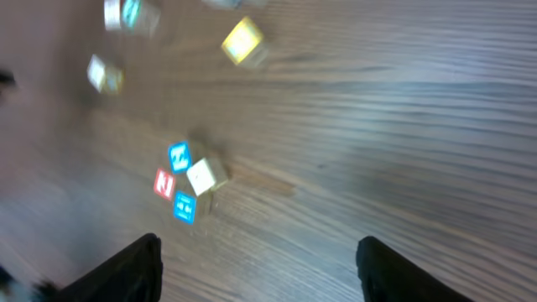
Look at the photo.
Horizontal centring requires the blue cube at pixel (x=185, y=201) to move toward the right.
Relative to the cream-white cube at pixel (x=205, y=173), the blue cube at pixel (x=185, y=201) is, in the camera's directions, 1.1 inches to the left, 1.3 inches down and 0.7 inches forward.
